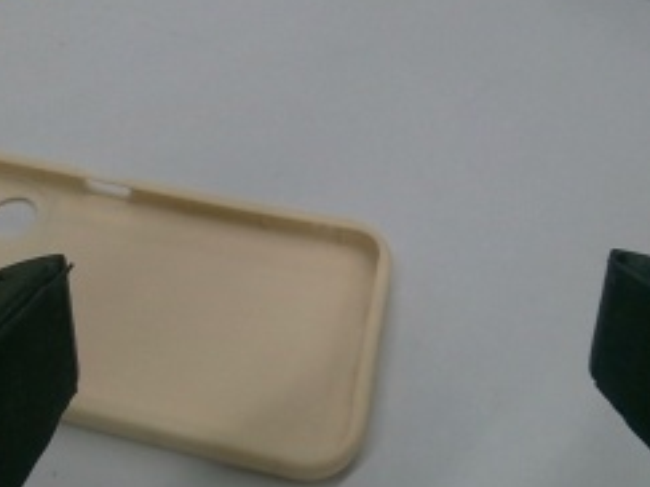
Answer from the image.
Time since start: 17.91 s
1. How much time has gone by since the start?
17.91 s have gone by since the start.
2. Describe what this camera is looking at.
A beige phone case lies open side up on a plain, pale grey surface, with part of it cut off by the left edge. Dark gripper fingers show at both sides, and the rest of the surface in view is mostly empty.
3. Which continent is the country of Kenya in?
Kenya is in Africa.
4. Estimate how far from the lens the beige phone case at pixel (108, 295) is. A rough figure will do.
0.18m
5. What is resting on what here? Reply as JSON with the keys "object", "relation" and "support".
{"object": "beige phone case", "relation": "on", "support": "pale grey surface"}
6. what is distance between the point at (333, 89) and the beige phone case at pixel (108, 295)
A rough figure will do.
0.13m
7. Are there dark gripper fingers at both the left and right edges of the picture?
Yes, a dark gripper finger shows at each side.
